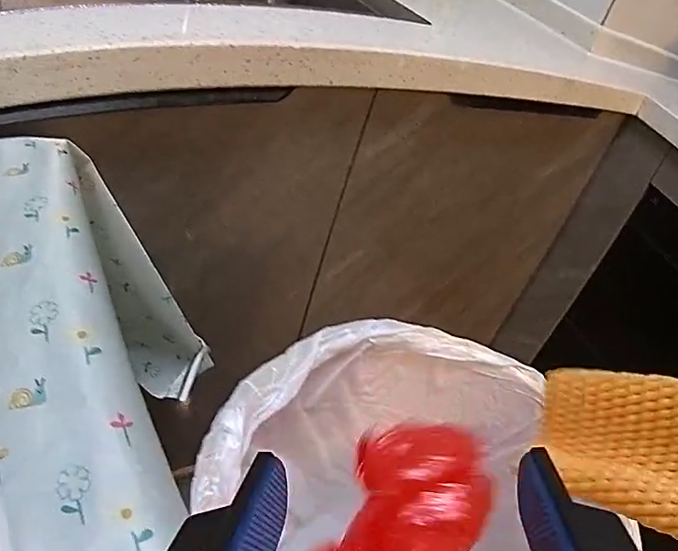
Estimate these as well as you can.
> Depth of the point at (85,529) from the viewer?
19.3 cm
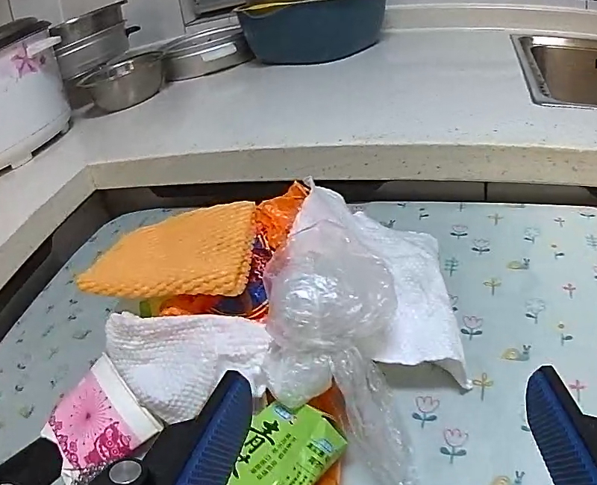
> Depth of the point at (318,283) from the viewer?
23.2 cm
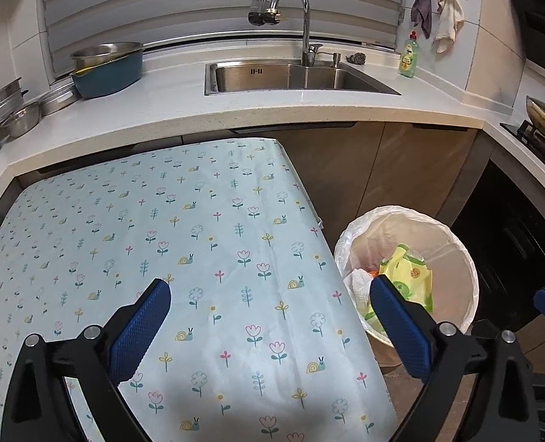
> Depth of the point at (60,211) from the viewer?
35.3 cm
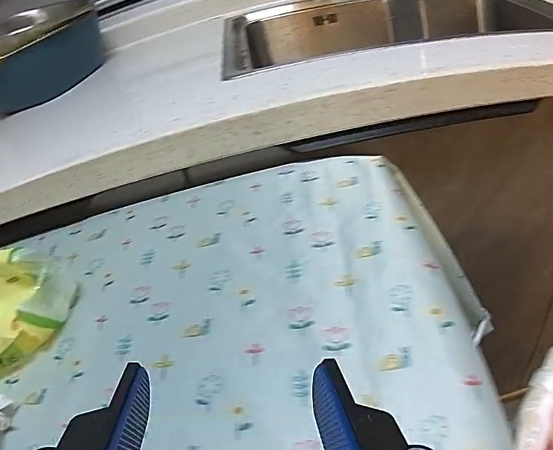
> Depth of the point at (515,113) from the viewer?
43.3 cm
